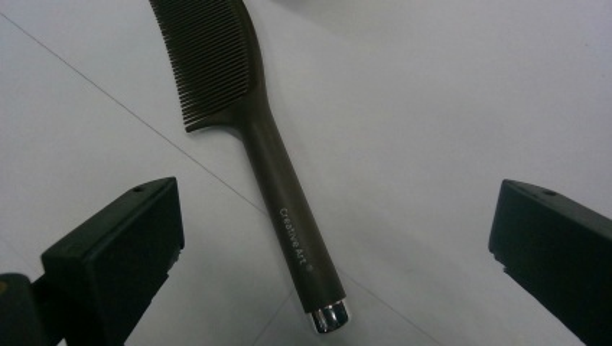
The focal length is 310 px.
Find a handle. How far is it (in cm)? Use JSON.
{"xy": [318, 284], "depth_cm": 12.7}
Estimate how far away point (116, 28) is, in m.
0.190
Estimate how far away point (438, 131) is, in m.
0.160
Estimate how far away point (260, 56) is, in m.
0.172
